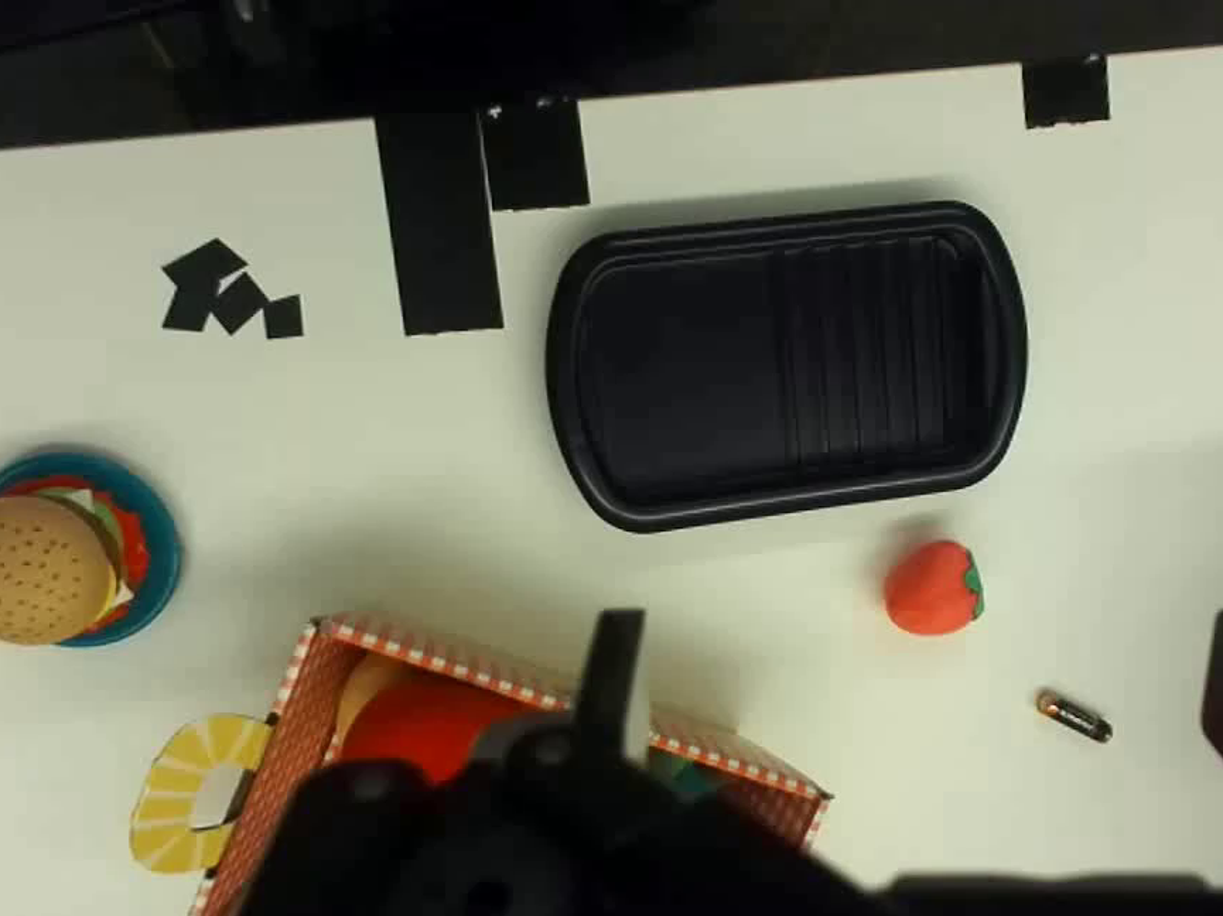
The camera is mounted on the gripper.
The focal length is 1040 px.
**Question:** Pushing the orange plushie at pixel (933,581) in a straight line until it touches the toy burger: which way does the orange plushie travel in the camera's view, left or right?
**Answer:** left

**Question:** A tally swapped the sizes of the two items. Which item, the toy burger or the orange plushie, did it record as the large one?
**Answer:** the orange plushie

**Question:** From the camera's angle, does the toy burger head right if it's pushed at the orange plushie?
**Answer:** yes

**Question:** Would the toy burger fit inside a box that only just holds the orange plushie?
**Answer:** no

